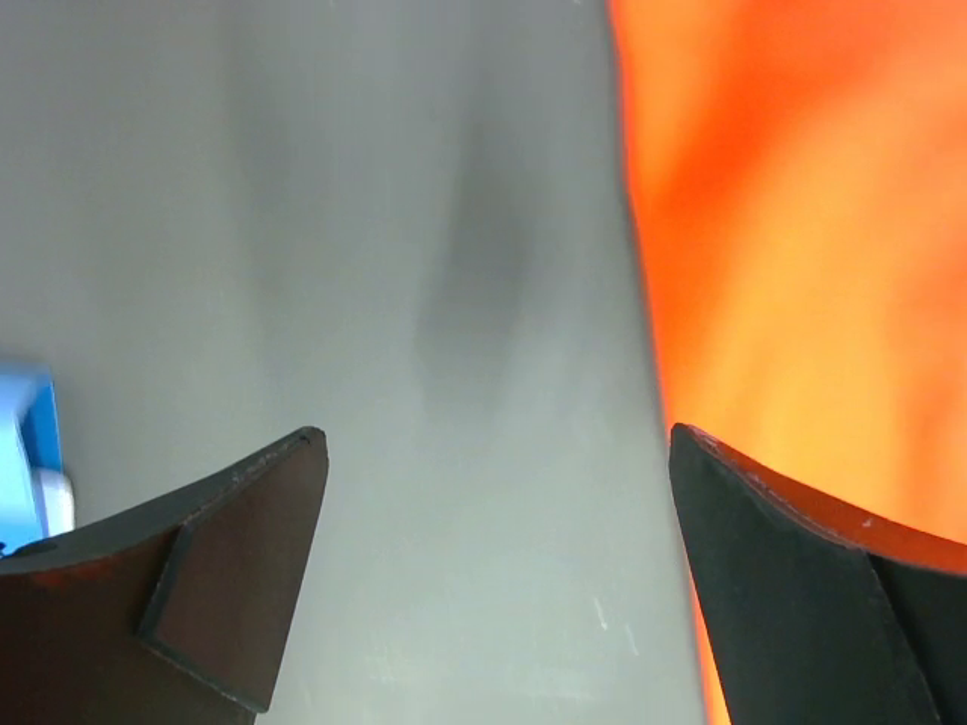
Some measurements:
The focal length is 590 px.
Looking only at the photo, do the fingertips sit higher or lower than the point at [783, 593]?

higher

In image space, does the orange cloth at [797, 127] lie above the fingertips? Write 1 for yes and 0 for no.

1

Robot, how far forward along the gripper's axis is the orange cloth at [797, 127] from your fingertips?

roughly 82 mm

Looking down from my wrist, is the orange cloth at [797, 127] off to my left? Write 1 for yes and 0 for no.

0

